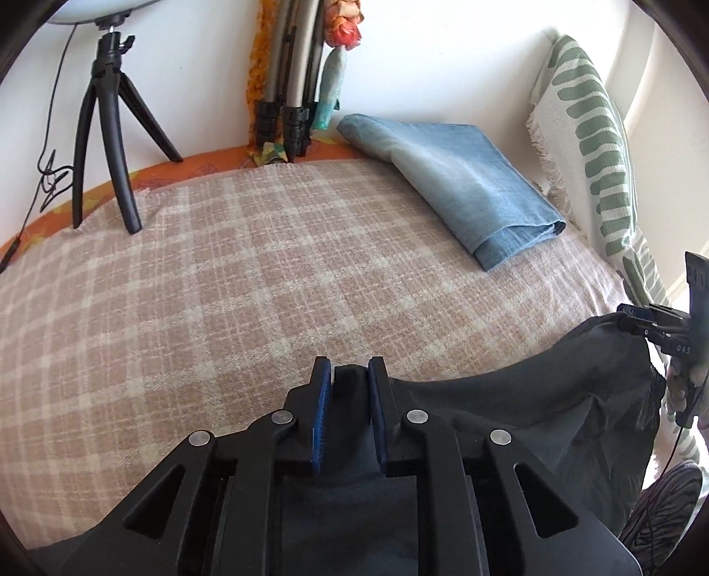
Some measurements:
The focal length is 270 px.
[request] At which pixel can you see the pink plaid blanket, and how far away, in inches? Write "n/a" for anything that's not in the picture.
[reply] column 266, row 284, 7.1 in
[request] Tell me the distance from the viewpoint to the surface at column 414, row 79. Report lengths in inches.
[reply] Roughly 12.5 in from the viewpoint.
